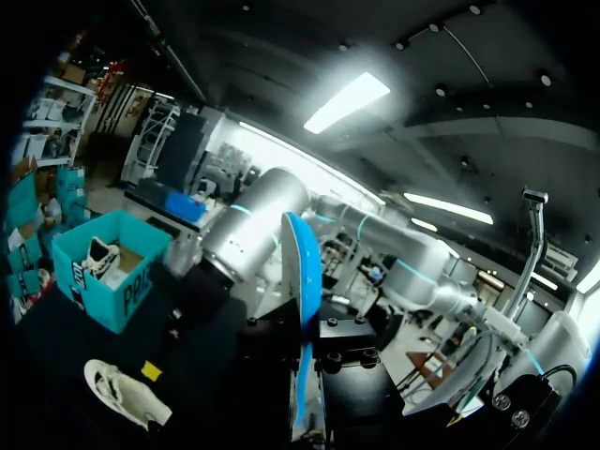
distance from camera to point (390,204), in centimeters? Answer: 577.3
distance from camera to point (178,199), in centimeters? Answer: 126.1
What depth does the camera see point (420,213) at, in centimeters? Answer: 563.1
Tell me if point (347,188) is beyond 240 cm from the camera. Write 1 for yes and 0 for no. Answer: 1
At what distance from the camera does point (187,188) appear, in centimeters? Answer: 156.9
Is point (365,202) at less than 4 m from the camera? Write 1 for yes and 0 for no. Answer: 0
